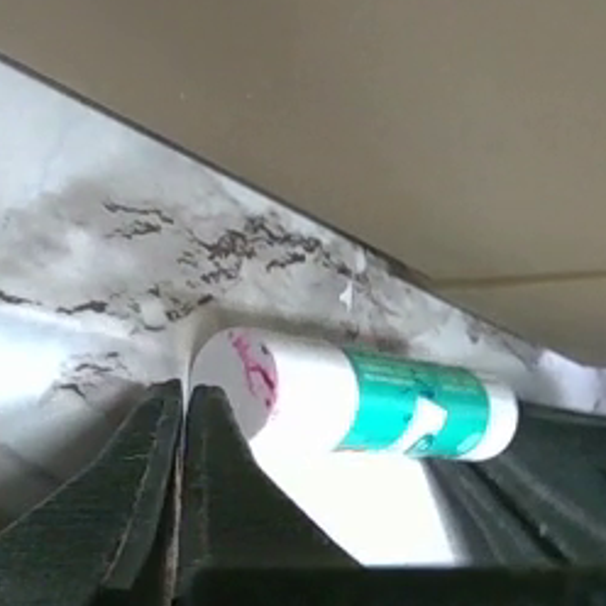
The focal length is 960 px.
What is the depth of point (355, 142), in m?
0.140
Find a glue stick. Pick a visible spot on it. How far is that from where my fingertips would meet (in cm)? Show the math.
Where the fingertips would meet: at (187, 407), depth ≈ 14.9 cm
Glue stick: at (301, 394), depth ≈ 15.6 cm
Ahead = object depth − fingertip depth = 15.6 − 14.9 = 0.7 cm
Right of the fingertips ≈ 1.8 cm
Down from the fingertips ≈ -0.1 cm
Distance = √(ahead² + right² + down²) = √(0.7² + 1.8² + (-0.1)²) = 1.9 cm
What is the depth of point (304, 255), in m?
0.191
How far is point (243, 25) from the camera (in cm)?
11.1
